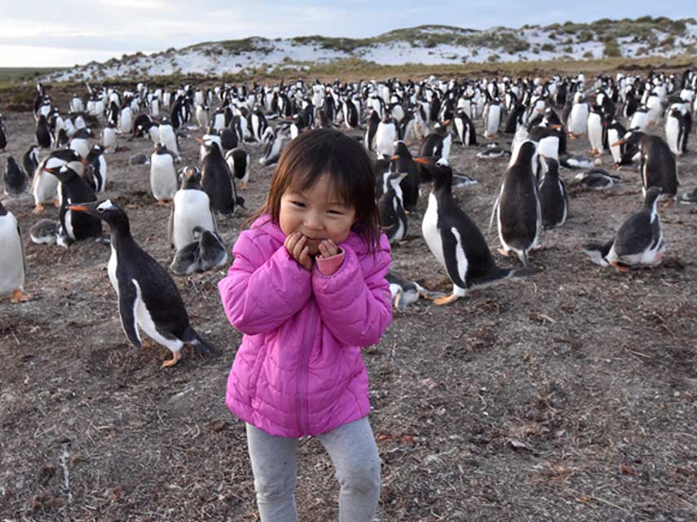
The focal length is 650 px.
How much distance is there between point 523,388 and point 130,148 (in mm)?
15309

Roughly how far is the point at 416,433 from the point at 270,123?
1984 cm

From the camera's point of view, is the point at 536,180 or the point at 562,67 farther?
the point at 562,67

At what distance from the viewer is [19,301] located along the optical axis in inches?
227

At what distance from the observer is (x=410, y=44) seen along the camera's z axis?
68.3m

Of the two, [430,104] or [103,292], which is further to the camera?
[430,104]

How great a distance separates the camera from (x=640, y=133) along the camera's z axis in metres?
10.4

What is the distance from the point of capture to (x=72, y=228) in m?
7.74

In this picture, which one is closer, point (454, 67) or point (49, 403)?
point (49, 403)

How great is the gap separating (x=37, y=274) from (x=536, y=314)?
544 cm

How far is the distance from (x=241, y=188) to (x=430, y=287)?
21.4 ft

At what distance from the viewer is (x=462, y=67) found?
44.3 metres

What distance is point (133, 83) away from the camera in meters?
41.0

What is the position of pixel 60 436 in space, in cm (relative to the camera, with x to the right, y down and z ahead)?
(-160, 98, 356)

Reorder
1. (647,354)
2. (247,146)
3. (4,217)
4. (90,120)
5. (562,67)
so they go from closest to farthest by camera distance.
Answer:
(647,354) < (4,217) < (247,146) < (90,120) < (562,67)

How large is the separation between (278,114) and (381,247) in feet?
78.9

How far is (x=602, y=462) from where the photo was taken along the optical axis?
3242 millimetres

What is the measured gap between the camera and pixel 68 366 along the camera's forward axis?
442 cm

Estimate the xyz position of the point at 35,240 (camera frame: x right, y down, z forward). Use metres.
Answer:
(-3.94, -0.26, 8.05)

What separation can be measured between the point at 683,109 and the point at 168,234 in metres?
10.7

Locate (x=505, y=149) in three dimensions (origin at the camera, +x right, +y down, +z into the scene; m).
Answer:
(3.41, -2.44, 14.17)

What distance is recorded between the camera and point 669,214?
8.23 m

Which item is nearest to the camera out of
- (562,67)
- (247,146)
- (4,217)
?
(4,217)
